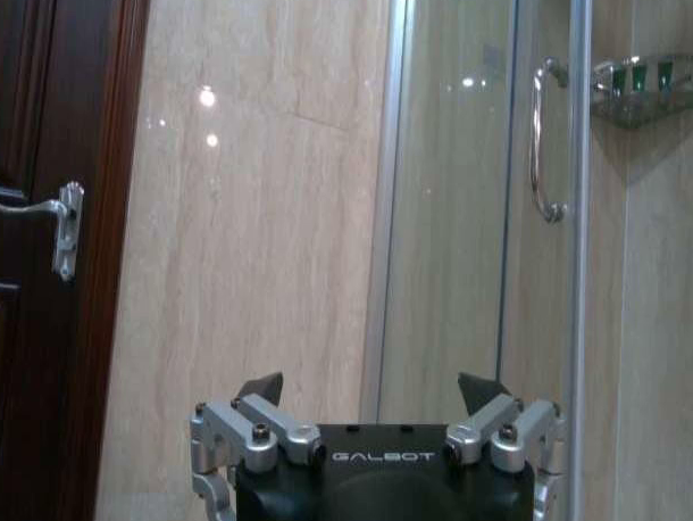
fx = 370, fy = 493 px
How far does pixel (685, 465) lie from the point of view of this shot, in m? 0.929 m
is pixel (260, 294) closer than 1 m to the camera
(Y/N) Y
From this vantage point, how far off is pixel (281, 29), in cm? 80.4 cm
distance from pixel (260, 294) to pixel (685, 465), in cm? 111.4 cm
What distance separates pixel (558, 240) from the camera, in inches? 17.9 in
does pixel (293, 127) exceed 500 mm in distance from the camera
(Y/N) Y
